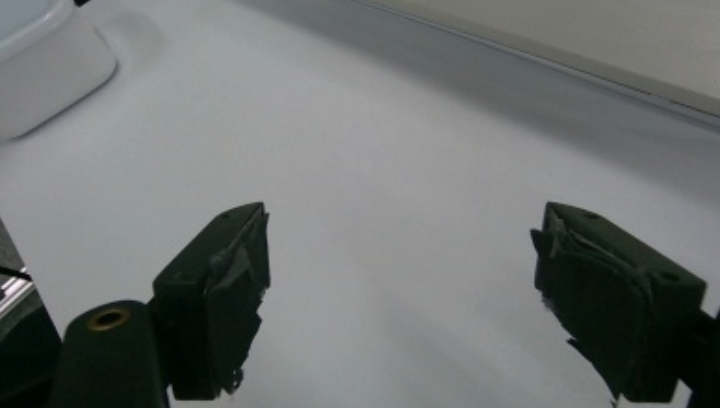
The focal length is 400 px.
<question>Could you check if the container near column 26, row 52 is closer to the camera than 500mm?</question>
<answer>Yes</answer>
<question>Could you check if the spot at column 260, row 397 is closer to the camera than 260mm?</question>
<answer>Yes</answer>
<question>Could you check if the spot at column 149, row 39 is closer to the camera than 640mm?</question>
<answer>Yes</answer>
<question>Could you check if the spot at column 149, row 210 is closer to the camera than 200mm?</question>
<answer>No</answer>
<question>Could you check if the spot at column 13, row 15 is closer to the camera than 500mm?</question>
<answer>Yes</answer>
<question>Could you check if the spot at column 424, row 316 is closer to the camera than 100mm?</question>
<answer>No</answer>
